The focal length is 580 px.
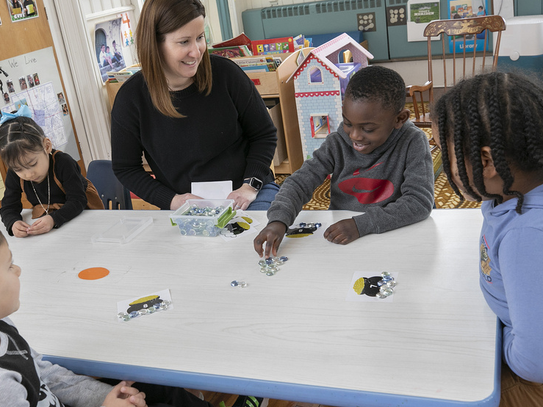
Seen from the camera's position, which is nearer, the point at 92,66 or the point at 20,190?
the point at 20,190

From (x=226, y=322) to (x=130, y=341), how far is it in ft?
0.65

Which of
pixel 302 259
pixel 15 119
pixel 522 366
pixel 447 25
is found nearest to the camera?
pixel 522 366

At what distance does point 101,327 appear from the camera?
123 centimetres

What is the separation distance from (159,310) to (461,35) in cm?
414

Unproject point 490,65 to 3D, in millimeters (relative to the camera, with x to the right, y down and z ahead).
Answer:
(1644, -1041, 4530)

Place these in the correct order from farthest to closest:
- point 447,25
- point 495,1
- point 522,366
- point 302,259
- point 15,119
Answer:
point 495,1 > point 447,25 > point 15,119 > point 302,259 > point 522,366

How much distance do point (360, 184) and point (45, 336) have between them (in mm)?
955

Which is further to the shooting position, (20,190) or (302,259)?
(20,190)

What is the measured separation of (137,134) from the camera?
2.07m

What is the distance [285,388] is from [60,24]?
367 centimetres

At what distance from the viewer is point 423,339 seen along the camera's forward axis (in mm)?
1039

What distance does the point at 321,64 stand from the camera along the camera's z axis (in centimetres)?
336

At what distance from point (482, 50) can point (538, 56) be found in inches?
17.8

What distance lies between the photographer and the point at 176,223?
5.44 ft

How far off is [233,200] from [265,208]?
8.5 inches

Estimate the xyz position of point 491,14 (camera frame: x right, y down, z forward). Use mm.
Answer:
(1699, -1466, 4678)

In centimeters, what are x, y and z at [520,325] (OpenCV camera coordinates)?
(40, 19, 95)

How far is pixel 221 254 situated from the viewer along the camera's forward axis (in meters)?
1.48

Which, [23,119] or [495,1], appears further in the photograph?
[495,1]

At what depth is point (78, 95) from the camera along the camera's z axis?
4.12m

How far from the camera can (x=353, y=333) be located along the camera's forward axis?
42.6 inches

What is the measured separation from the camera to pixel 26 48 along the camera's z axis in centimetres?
370
